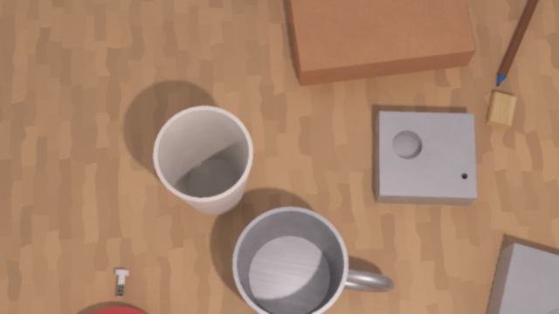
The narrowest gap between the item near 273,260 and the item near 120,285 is 9.5 centimetres.
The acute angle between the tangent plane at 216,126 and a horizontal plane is 84 degrees.
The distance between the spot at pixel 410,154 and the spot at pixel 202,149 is 17.8 centimetres.
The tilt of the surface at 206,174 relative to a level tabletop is 0 degrees.
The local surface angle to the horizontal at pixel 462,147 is 0 degrees.
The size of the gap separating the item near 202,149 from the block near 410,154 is 11.0 centimetres.
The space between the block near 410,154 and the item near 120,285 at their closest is 21.7 centimetres.
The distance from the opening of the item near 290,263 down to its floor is 7.6 centimetres.
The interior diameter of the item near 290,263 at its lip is 8.0 centimetres.
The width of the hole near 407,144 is 2.5 centimetres.
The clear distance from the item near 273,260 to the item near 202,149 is 2.4 centimetres.
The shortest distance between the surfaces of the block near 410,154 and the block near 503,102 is 1.7 centimetres.
